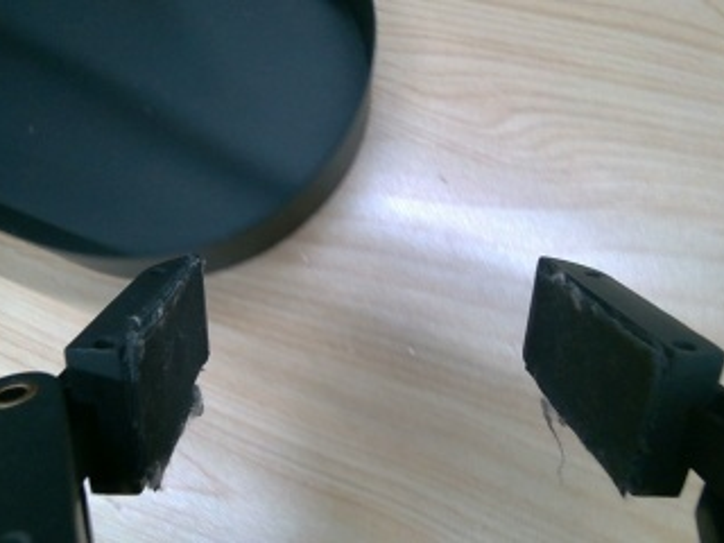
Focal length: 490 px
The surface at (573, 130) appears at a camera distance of 18.5 cm.
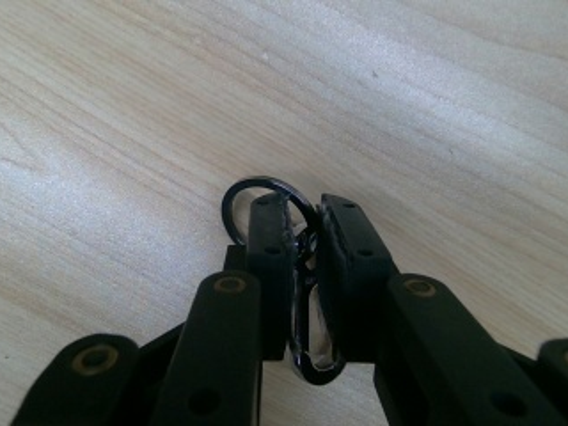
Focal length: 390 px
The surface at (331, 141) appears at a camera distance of 11.7 cm.
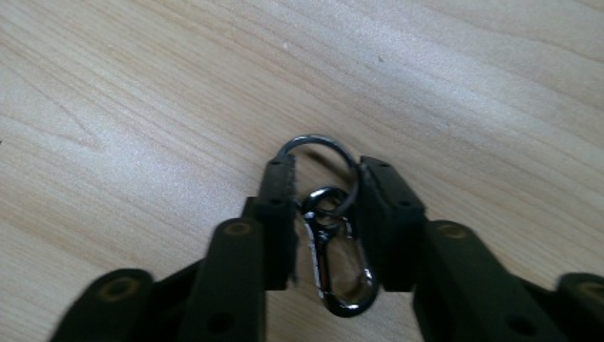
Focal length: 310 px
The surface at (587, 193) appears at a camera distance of 11.2 cm.
